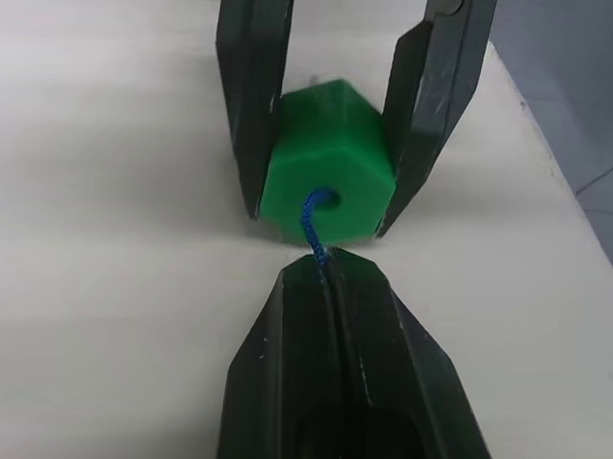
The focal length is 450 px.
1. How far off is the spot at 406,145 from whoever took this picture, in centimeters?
The depth is 9.8 cm.
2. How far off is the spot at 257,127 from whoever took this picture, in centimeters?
The depth is 9.7 cm.
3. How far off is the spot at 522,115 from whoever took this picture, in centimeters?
The depth is 15.9 cm.
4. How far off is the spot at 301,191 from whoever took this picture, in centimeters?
The depth is 10.0 cm.
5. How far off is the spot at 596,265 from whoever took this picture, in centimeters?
The depth is 12.4 cm.
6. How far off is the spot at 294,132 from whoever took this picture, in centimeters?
The depth is 9.9 cm.
